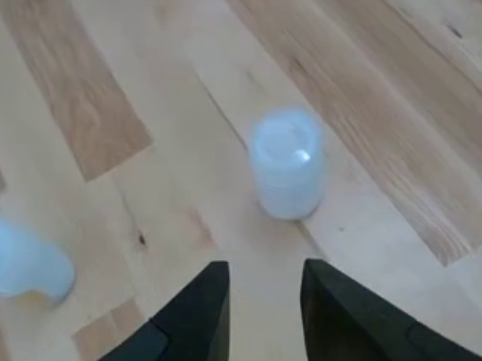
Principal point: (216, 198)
**Question:** Determine the vector, in meters, from the camera's origin to the small translucent pale bluish-white bottle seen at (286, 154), with components along x right, y down, z forward.
**Answer:** (0.028, -0.019, 0.202)

